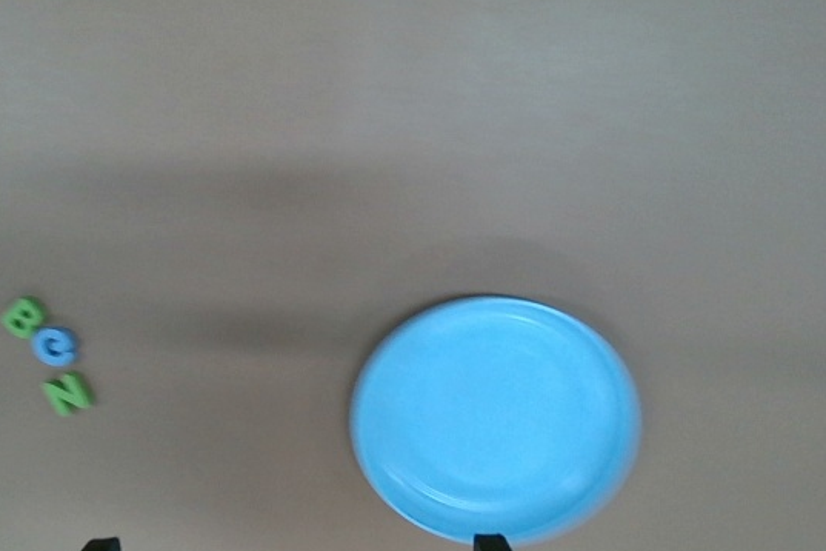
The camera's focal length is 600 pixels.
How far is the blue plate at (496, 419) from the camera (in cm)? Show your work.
Real size ≈ 20.3 cm
Edge pixels: (351, 415), (638, 423)
Size in the image = √((638 − 351)² + (423 − 415)²) = 287 px
Depth = focal length × real size / size in the image = 600 × 20.3 / 287 = 42.4 cm
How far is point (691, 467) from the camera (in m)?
0.45
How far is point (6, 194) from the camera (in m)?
0.44
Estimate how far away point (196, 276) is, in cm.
44.5
